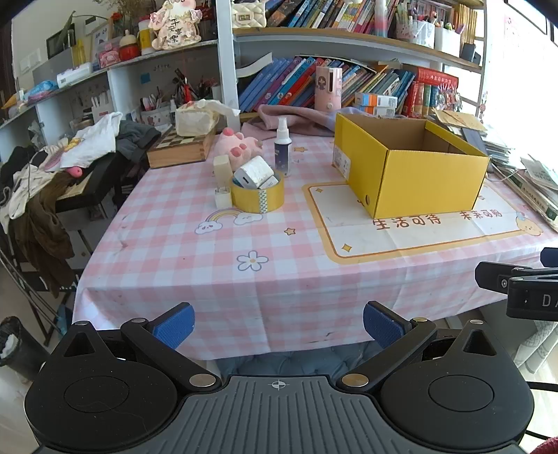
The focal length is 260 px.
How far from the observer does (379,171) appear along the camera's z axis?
0.353 metres

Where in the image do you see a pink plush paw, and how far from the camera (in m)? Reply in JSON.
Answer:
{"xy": [241, 145], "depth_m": 0.496}

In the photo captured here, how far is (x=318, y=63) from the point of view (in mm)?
704

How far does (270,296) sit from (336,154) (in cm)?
35.2

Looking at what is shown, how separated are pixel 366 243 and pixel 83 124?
1156 millimetres

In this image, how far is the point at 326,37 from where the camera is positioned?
664 millimetres

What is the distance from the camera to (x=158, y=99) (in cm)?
80.2

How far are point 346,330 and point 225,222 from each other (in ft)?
0.859

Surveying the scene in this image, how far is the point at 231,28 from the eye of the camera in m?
0.542

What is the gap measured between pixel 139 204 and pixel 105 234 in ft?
0.323

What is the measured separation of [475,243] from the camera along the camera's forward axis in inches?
13.75

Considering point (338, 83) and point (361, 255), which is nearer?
point (361, 255)

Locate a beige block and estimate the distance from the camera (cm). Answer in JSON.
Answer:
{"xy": [223, 168], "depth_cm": 45.6}

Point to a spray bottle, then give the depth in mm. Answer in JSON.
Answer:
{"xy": [283, 147], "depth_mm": 468}

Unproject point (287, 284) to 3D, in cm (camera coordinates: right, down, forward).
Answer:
(0.9, 5.2, 31.5)

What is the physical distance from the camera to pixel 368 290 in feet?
1.094

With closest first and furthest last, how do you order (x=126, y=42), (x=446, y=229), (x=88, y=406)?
(x=88, y=406), (x=446, y=229), (x=126, y=42)

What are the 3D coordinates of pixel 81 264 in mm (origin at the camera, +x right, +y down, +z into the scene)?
(-1051, 123, 1076)

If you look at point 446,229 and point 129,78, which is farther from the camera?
point 129,78

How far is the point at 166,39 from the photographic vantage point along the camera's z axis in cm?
52.3

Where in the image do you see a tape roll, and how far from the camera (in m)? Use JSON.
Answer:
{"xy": [258, 196], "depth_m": 0.395}

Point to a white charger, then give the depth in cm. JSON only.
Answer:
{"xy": [254, 172], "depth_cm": 40.0}

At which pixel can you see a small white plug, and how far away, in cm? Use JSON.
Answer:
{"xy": [223, 197], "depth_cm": 41.8}
